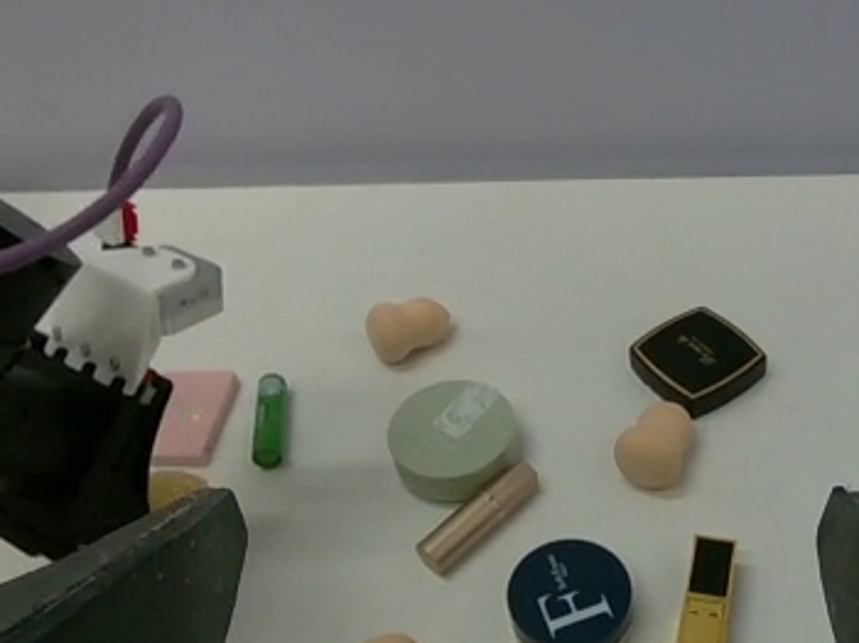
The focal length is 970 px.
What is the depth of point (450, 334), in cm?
66.0
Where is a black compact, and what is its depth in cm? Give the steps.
Position in the image: (698, 361)
Edges: (661, 324), (735, 399)
Size in pixels = √((735 − 661)² + (399 − 324)²) = 105 px
True size ≈ 6.8 cm
Distance = focal length × true size ÷ size in pixels = 970 × 6.8 ÷ 105 = 62.8 cm
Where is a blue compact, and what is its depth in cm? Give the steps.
Position in the image: (568, 595)
Edges: (509, 603), (631, 603)
Size in pixels = 631 − 509 = 122 px
True size ≈ 6.1 cm
Distance = focal length × true size ÷ size in pixels = 970 × 6.1 ÷ 122 = 48.5 cm
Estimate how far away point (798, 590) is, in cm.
49.9
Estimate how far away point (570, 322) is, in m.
0.657
